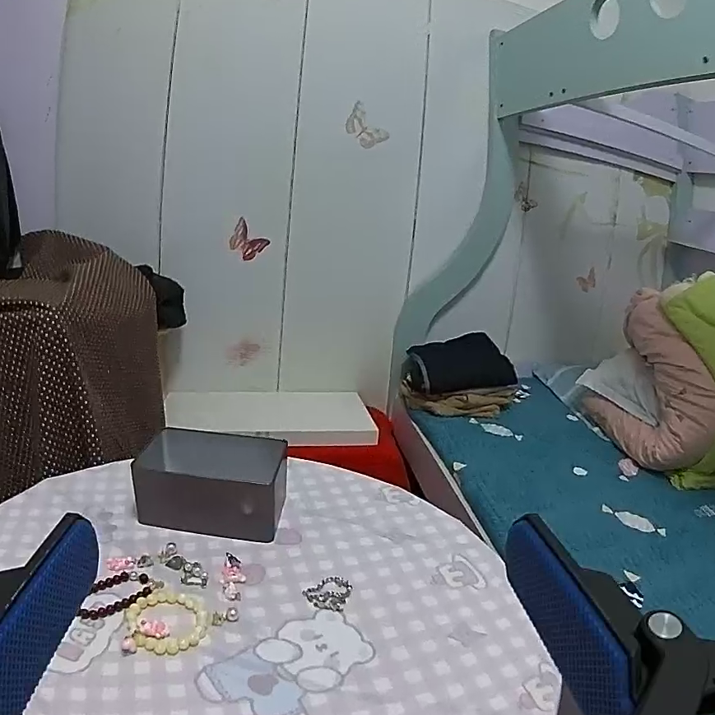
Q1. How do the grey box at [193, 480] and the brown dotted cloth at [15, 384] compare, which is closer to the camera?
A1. grey box

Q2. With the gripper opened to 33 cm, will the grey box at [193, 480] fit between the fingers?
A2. Yes.

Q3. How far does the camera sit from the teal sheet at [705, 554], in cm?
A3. 78.4

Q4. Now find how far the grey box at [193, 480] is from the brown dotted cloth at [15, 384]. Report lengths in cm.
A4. 55.3

